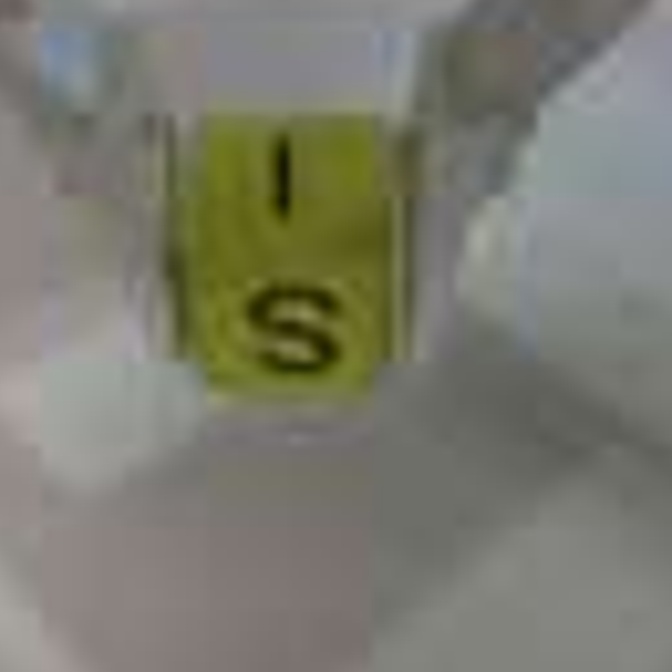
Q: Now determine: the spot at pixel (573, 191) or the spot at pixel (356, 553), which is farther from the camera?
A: The spot at pixel (573, 191)
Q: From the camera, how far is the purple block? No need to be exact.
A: There isn't a purple block in this view.
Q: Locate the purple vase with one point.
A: I can't answer that: there isn't a purple vase in the photo.
